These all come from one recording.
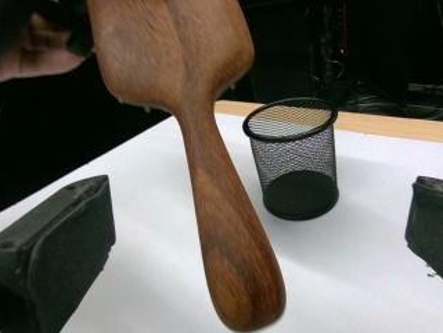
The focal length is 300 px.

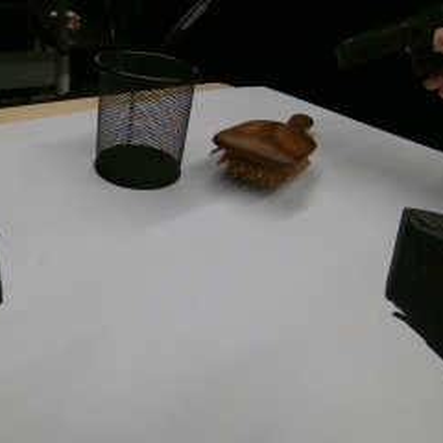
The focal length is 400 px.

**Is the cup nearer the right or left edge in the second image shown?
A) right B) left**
B) left

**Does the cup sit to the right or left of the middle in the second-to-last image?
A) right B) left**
A) right

